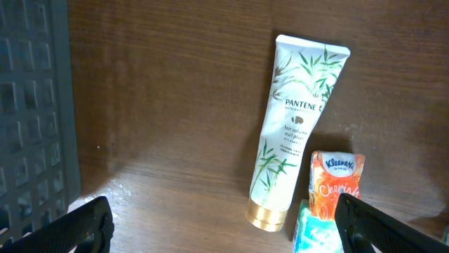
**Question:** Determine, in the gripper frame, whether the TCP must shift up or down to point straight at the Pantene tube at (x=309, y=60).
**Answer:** In the gripper's frame, pointing straight at the Pantene tube at (x=309, y=60) requires the gripper to move up.

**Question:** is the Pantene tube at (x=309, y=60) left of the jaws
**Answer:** Nope.

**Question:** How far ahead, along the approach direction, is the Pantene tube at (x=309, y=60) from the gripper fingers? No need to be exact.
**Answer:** The along-axis distance from the fingertips to the Pantene tube at (x=309, y=60) works out to 0.17 metres.

